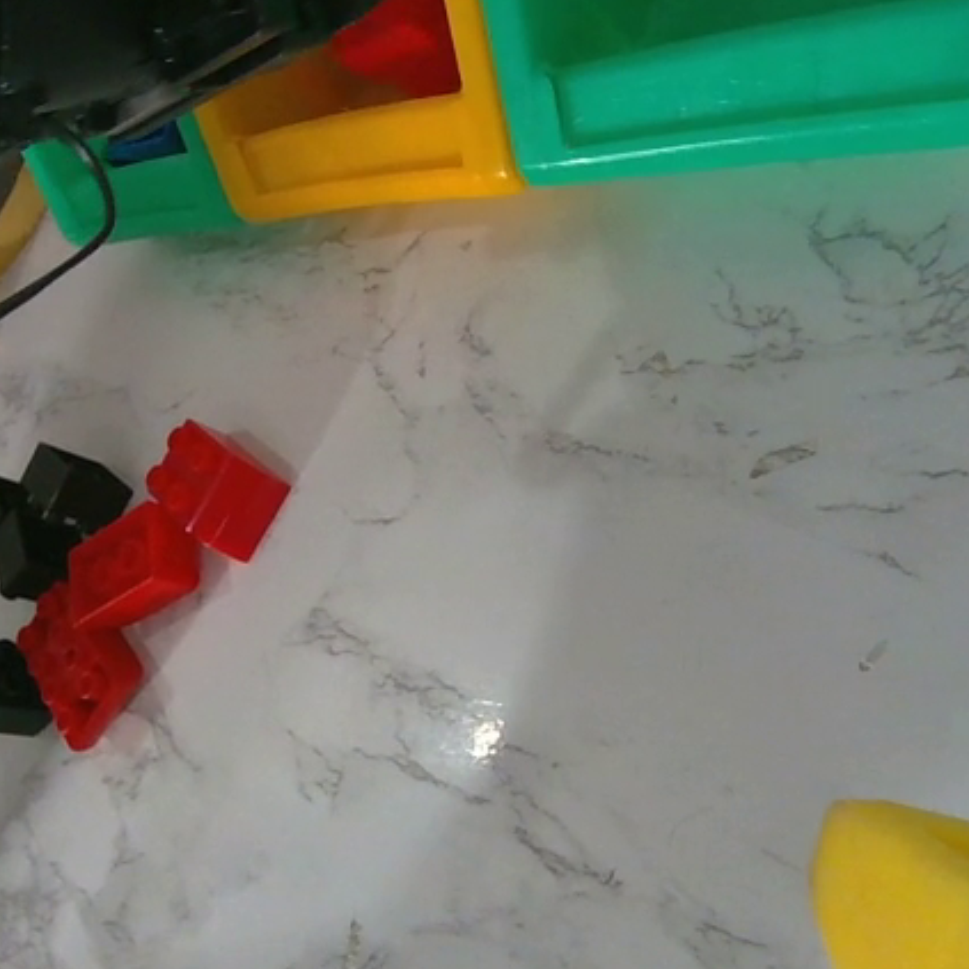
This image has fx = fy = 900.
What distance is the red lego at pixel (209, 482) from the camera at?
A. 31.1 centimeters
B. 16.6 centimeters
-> A
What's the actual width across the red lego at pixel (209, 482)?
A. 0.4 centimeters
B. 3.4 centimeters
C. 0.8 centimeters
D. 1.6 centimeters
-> B
